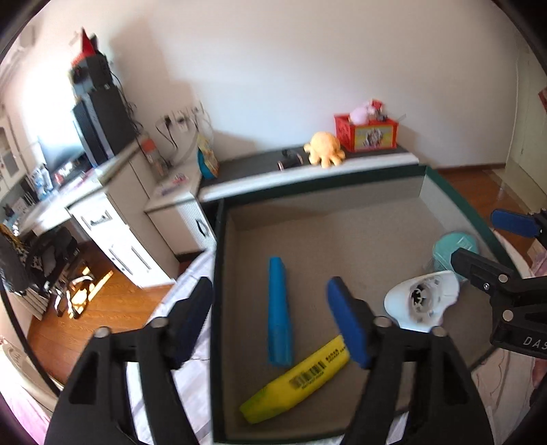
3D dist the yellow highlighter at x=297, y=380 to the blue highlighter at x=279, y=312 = 59 mm
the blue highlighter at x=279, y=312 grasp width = 17 mm
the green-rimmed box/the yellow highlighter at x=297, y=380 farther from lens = the green-rimmed box
